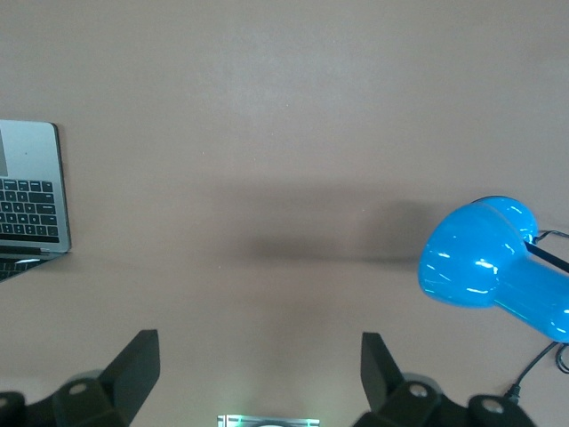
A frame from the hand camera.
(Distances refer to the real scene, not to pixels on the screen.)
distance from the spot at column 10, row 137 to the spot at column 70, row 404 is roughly 23.0 in
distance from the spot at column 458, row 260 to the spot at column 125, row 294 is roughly 20.8 in
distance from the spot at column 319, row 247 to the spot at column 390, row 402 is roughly 18.4 in
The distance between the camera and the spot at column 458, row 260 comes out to 13.0 in.
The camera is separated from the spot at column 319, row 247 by 22.3 in.
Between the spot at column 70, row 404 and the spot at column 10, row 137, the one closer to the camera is the spot at column 70, row 404.
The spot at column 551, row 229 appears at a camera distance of 21.7 in.
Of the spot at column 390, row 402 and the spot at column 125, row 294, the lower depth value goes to the spot at column 390, row 402.
